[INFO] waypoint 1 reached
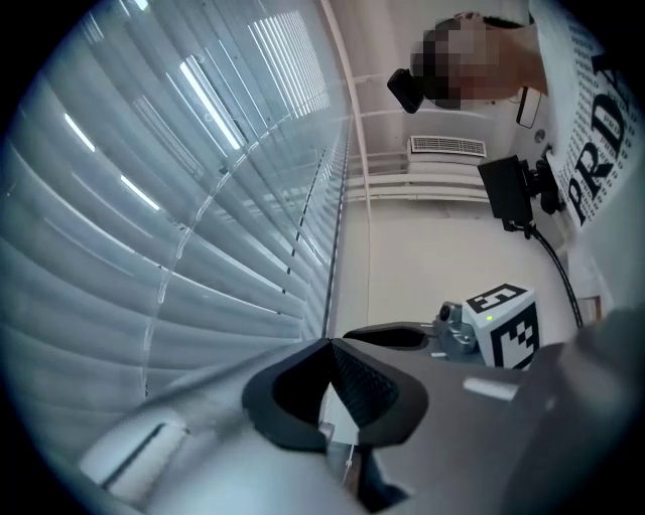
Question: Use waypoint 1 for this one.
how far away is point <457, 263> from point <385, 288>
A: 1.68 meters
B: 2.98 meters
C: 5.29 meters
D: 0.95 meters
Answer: D

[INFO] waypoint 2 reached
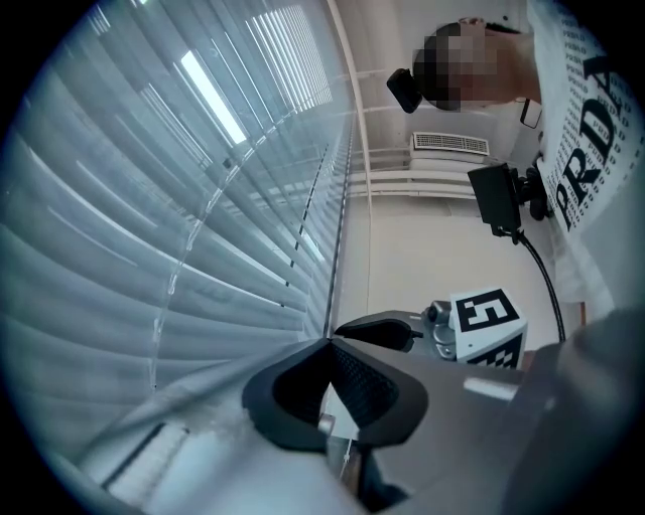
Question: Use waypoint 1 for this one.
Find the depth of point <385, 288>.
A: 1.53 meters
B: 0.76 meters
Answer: A

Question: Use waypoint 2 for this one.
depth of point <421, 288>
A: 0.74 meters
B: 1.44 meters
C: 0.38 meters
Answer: B

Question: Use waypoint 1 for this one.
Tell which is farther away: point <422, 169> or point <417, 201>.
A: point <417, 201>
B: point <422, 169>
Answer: A

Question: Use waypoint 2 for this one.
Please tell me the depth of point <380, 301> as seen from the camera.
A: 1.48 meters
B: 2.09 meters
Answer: A

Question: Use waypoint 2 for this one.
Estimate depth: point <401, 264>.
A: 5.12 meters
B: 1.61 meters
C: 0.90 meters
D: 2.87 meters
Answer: B

